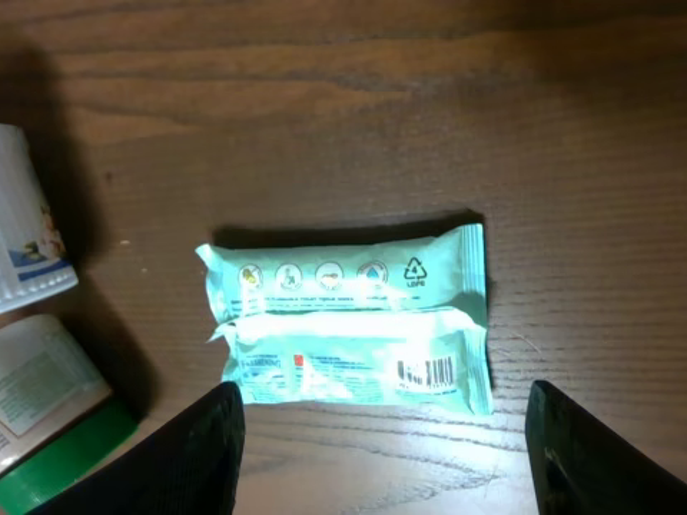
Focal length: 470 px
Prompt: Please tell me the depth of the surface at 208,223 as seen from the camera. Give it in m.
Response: Roughly 0.238 metres.

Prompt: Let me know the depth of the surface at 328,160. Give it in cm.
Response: The camera is 21.0 centimetres from the surface at 328,160.

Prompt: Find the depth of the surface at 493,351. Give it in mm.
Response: Maybe 206 millimetres.

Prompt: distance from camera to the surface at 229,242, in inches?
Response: Maybe 9.3 inches.

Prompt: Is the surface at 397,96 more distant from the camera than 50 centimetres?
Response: No

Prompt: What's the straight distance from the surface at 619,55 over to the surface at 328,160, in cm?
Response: I'd say 12.3 centimetres.

